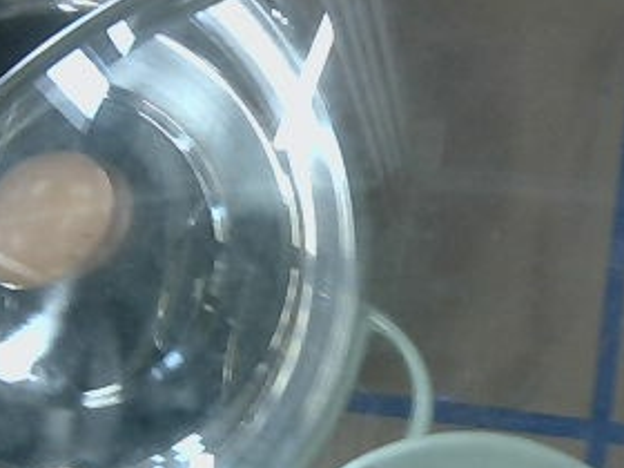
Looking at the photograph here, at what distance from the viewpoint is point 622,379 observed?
1.496 ft

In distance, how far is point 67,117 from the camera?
214mm

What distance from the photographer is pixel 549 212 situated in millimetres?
446

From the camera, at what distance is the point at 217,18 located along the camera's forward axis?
208 millimetres

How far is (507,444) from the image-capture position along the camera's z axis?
0.152m

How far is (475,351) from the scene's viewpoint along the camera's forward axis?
0.456 m

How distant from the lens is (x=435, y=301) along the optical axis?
1.471 feet

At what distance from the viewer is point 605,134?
0.421 m

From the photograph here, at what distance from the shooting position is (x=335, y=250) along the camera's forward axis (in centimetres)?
29.2
